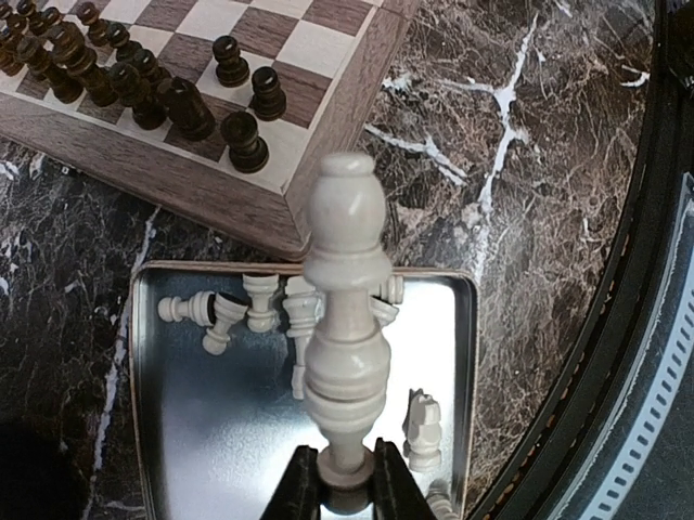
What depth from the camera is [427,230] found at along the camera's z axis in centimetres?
18.6

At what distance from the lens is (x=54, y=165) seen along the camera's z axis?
0.562 ft

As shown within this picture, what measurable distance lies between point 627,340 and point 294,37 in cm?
27.1

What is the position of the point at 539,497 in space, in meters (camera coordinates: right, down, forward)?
(0.126, 0.147, 0.176)

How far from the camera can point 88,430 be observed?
15.8cm

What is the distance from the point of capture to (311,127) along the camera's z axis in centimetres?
16.0

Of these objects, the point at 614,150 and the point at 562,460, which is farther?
the point at 614,150

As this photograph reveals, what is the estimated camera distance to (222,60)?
138 millimetres

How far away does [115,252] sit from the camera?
0.559 ft

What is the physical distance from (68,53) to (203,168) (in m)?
0.082

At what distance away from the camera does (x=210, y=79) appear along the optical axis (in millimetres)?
158

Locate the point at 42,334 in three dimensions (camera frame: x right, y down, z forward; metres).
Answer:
(-0.166, 0.041, 0.161)

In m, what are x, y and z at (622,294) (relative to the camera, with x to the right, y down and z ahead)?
(0.187, 0.021, 0.193)

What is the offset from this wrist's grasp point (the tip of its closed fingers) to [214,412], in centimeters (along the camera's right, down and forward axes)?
(-6.3, 2.0, 7.4)

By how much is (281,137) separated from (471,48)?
0.144 metres

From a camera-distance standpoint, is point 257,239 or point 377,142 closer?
point 257,239

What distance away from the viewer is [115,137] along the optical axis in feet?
0.498

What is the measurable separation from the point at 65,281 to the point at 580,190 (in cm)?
30.9

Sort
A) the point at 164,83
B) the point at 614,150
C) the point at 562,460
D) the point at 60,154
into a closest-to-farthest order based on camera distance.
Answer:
1. the point at 164,83
2. the point at 60,154
3. the point at 562,460
4. the point at 614,150

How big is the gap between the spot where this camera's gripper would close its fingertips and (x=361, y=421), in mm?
36

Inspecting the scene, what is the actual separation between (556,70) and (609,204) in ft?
0.328

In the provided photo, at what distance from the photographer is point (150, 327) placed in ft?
0.544

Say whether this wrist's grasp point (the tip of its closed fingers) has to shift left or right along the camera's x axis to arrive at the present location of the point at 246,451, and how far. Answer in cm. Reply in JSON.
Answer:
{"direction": "left", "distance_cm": 4.8}

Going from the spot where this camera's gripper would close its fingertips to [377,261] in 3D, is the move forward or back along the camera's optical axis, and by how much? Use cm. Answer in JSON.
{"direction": "back", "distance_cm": 3.3}

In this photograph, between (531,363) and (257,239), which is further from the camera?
(531,363)

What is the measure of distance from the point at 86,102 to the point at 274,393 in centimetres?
18.0

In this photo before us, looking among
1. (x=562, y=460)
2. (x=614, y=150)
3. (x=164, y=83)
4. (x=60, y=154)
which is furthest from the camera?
(x=614, y=150)
